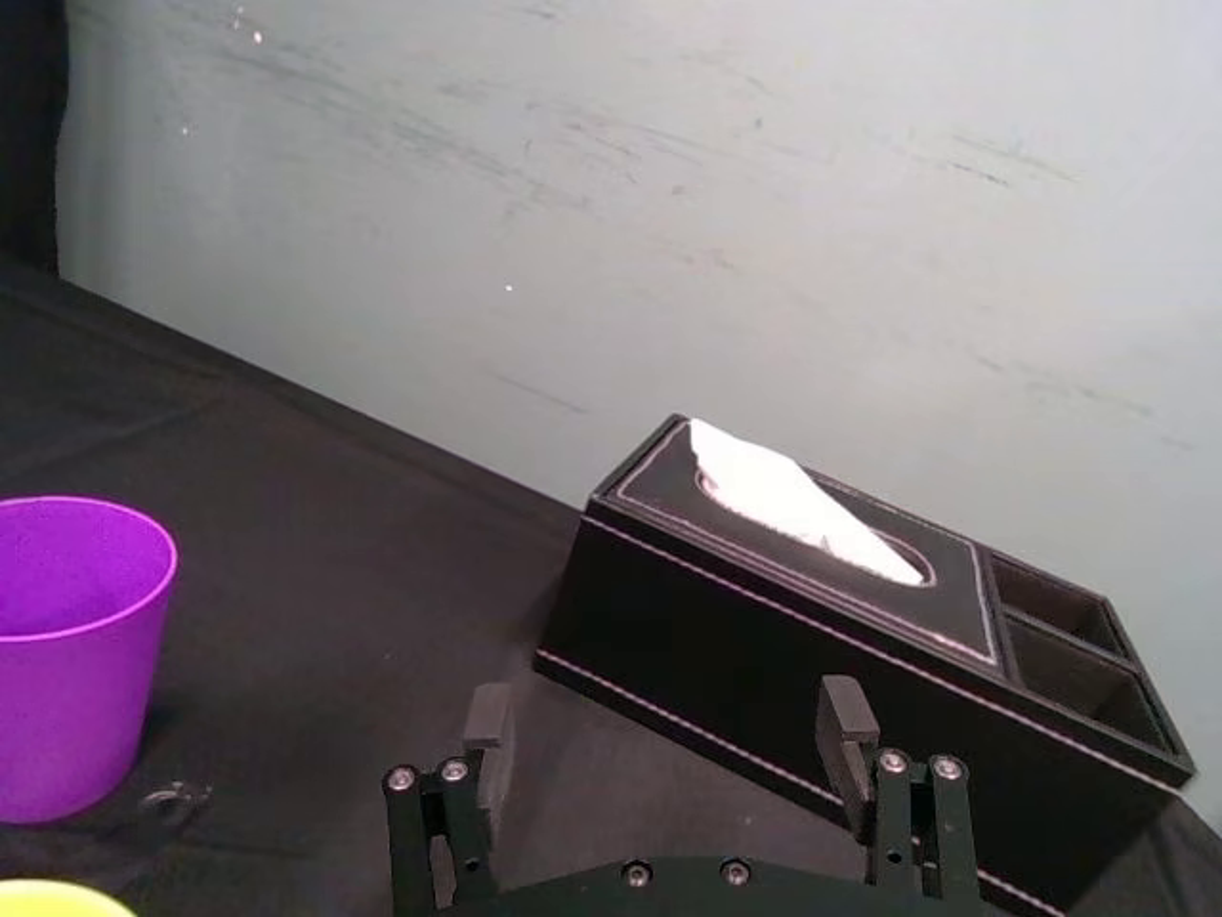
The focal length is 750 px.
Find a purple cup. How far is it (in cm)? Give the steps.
Pixel: (86, 564)
Edges: (88, 499), (88, 805)
Size in the image = 805 − 499 = 306 px
Physical size ≈ 9.3 cm
Depth = focal length × physical size ÷ size in the image = 750 × 9.3 ÷ 306 = 22.8 cm
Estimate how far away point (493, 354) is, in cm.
75.0
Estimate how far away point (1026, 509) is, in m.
0.635
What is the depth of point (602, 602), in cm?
31.6
